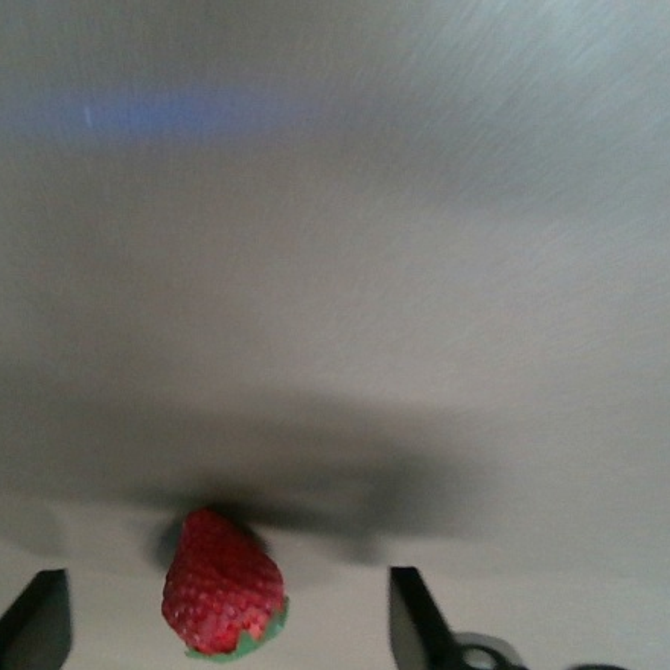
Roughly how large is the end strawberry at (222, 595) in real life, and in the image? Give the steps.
Physical span: about 3.7 cm
Edge pixels: (179, 527), (256, 647)
Span in pixels = sqrt((256 - 179)^2 + (647 - 527)^2) = 143 px
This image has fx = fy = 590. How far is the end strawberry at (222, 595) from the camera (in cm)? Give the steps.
Depth = focal length * physical span / span in pixels = 590 * 3.7 / 143 = 15.3 cm
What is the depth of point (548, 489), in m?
0.153
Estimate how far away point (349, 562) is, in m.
0.173
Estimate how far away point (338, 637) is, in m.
0.193
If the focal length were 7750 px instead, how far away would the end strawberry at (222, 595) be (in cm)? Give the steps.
Depth = focal length * physical span / span in pixels = 7750 * 3.7 / 143 = 200.5 cm
